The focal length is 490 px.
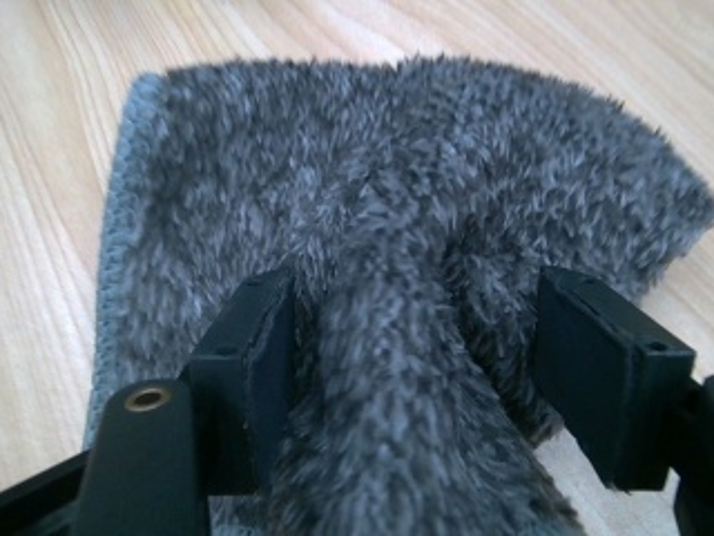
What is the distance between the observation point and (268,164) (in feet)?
0.423

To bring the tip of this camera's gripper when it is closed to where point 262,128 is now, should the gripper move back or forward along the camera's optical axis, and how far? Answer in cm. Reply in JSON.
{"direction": "forward", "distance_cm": 2.1}

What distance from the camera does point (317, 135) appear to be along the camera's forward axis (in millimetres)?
133

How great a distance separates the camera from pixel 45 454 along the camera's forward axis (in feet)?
0.394

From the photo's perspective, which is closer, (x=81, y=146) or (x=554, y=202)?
(x=554, y=202)

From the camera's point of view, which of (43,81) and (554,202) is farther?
(43,81)

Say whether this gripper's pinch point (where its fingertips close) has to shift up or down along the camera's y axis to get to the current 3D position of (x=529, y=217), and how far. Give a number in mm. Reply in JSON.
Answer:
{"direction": "up", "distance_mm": 18}

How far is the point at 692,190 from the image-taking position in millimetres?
118

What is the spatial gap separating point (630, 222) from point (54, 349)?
5.92 inches

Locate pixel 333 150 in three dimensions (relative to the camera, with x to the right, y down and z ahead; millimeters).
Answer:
(-6, -31, 130)

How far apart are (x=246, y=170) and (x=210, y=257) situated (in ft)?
0.089

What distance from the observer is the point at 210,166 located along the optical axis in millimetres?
126

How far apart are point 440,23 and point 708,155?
0.107 m

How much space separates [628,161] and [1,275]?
17.4cm

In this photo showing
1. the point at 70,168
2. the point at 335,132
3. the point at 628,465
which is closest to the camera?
the point at 628,465

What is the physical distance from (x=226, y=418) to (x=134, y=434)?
0.013 m

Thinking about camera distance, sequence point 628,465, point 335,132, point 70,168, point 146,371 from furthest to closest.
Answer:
point 70,168, point 335,132, point 146,371, point 628,465

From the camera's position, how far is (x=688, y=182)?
0.391 ft

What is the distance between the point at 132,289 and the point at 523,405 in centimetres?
8.6

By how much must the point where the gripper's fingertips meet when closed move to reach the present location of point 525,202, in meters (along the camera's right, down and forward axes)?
(0.027, -0.022, 0.003)

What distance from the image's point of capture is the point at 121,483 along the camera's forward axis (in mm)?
50

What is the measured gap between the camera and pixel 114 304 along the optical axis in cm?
10.5

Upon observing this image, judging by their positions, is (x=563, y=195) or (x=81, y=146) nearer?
(x=563, y=195)

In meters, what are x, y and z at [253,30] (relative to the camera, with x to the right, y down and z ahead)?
(-0.038, -0.089, 0.182)

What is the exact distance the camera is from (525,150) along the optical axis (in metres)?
0.122

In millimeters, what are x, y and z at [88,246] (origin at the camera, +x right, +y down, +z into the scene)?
(-78, -6, 144)

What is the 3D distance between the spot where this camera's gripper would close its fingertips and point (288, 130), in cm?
5.8
